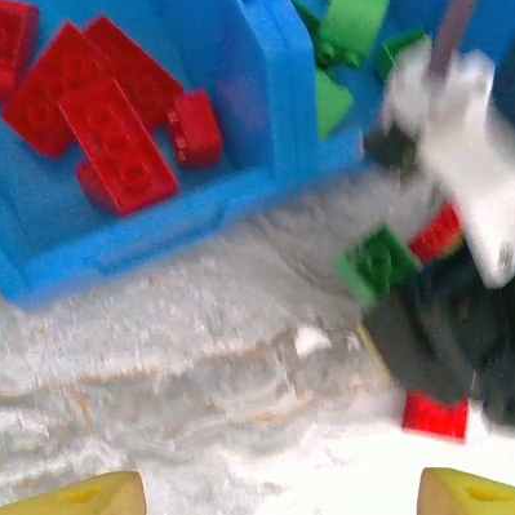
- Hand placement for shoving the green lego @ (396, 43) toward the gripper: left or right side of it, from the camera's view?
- Right
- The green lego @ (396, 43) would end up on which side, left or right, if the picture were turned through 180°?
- Left
